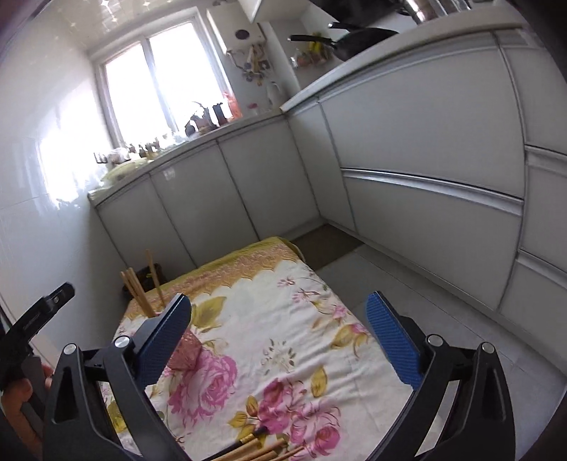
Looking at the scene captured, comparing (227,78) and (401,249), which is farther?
(227,78)

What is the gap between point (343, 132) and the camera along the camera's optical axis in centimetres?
72.7

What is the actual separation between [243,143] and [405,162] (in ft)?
2.728

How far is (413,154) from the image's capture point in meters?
0.478

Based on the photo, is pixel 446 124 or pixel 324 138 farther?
pixel 324 138

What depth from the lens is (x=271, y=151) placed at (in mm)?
1137

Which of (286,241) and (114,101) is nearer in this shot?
(286,241)

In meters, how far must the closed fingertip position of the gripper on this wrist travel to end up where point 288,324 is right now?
0.278

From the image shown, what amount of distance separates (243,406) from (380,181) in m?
0.724

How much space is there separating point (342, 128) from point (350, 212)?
0.394 m

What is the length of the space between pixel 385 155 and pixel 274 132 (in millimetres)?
704

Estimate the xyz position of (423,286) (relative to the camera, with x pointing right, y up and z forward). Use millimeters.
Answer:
(529, -190, 664)

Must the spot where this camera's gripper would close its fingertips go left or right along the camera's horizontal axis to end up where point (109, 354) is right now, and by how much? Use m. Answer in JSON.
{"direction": "left", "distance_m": 0.063}

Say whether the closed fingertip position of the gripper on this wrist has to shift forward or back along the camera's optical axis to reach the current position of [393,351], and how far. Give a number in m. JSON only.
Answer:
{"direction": "back", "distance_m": 0.053}

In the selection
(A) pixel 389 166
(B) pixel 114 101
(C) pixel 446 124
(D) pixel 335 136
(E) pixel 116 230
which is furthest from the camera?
(B) pixel 114 101

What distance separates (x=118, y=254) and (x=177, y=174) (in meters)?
0.590

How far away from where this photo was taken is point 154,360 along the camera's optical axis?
0.222ft

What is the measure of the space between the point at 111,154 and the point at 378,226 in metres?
1.832

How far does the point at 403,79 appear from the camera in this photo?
1.195 feet

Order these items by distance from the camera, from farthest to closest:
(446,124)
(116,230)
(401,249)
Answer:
(116,230), (401,249), (446,124)

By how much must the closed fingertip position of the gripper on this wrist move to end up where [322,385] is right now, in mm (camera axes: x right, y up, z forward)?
(57, -168, 112)

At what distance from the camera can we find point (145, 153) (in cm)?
138.2

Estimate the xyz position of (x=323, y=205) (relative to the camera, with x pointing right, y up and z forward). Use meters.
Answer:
(0.252, 0.169, 1.223)

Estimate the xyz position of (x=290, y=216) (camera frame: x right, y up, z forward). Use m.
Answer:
(0.067, 0.108, 1.295)

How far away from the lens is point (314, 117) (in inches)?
33.35

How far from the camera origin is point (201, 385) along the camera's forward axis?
296 mm

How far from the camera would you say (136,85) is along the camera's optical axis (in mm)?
1257
